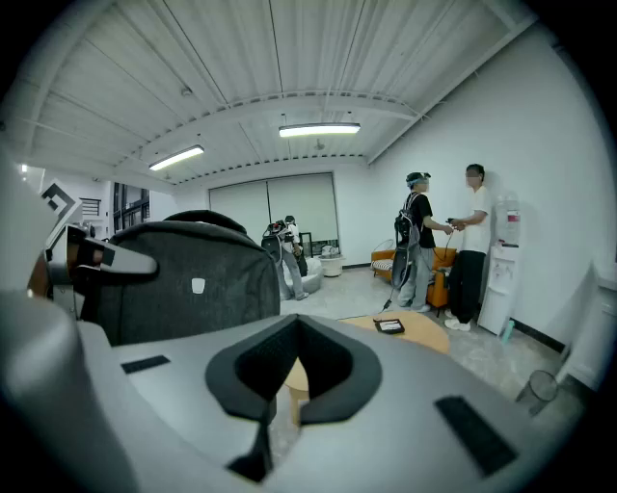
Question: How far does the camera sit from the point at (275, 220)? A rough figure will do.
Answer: 354 centimeters.

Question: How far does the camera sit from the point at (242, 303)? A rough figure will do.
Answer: 21 centimeters.

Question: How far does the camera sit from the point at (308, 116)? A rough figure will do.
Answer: 172 centimeters.

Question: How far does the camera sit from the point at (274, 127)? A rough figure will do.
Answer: 193 centimeters.

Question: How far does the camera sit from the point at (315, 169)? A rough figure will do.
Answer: 328 centimeters.

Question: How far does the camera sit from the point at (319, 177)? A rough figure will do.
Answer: 345 centimeters.

